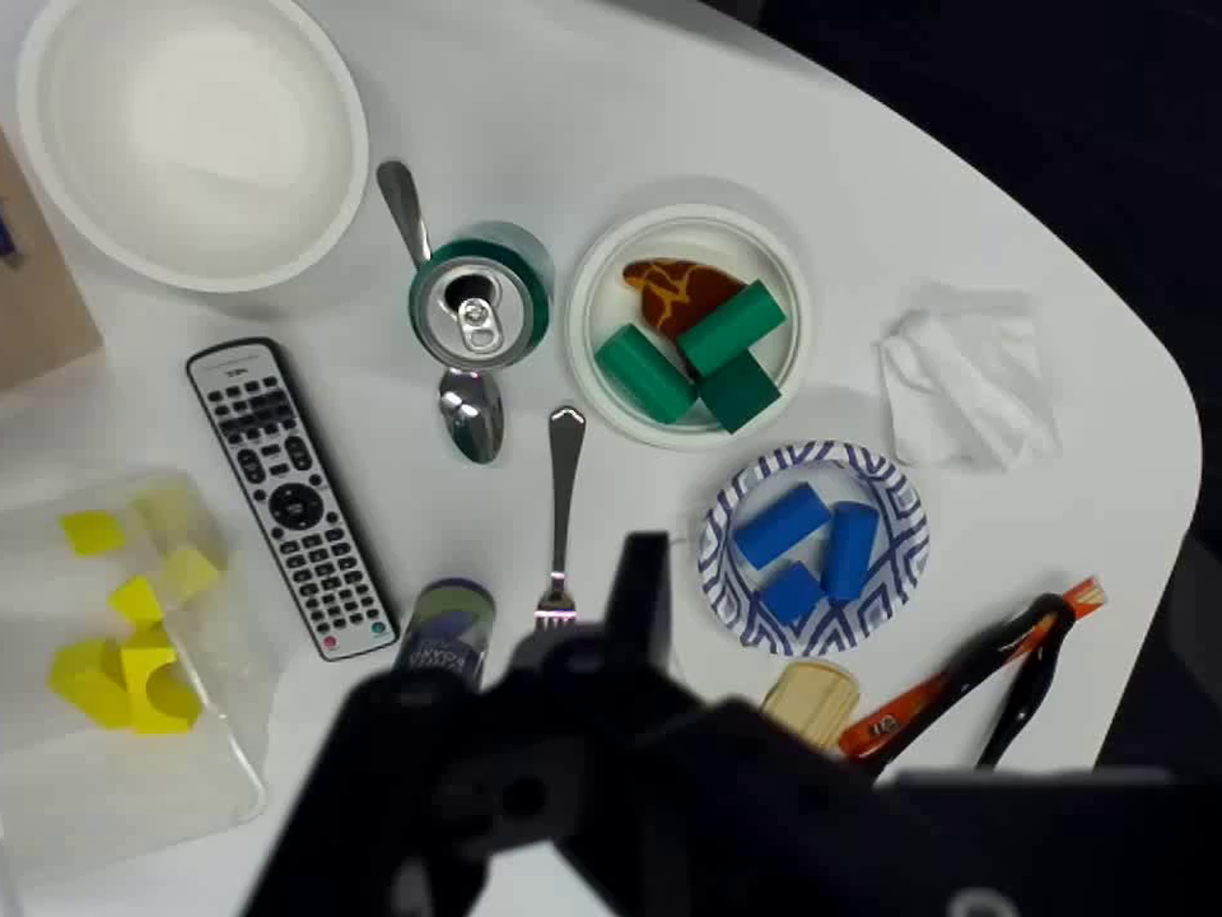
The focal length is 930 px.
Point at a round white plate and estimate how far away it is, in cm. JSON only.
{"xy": [705, 233], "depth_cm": 56.6}
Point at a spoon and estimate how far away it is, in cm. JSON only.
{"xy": [485, 409], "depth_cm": 56.4}
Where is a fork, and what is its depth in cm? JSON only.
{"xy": [547, 615], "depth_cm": 63.1}
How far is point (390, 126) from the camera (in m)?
0.524
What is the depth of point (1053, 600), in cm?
68.9
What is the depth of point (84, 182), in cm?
48.2
